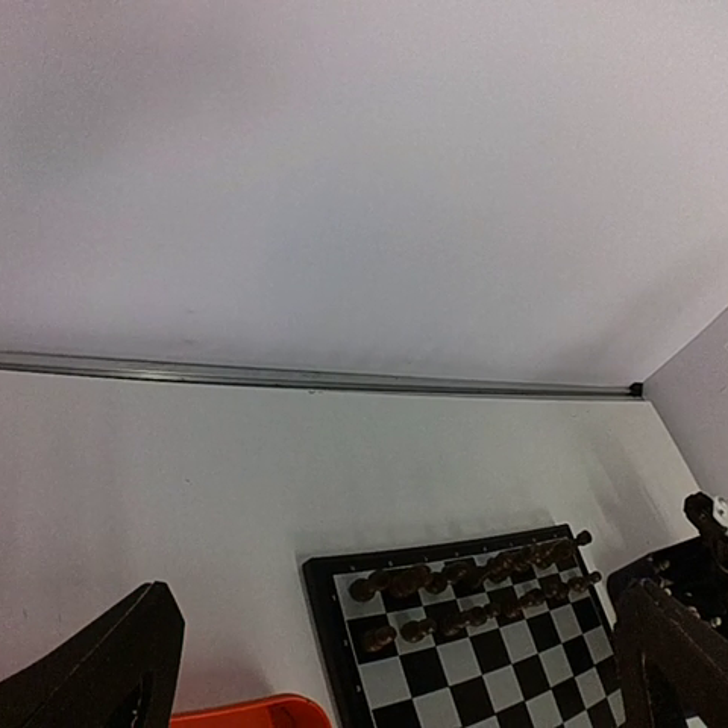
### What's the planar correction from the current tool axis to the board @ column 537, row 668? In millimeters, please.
Right: 112 mm, then down: 289 mm.

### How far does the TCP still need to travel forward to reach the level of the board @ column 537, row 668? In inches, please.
5.9 in.

